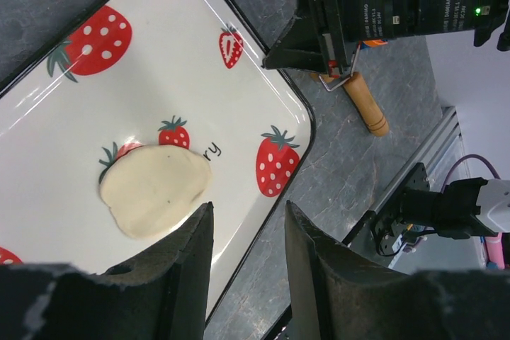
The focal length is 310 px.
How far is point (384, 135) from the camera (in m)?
0.54
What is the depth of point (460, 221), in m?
0.45
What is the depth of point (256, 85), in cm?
35.9
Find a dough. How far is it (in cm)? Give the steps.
Position in the image: (155, 182)
Endpoints: (111, 213), (203, 157)
Span in the image = √((203 - 111)² + (213 - 157)²) = 108 px
Actual span ≈ 10.1 cm
Depth = focal length · actual span / span in the image = 310 · 10.1 / 108 = 29.0 cm
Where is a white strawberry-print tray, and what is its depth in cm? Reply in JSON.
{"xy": [151, 79], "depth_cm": 28.6}
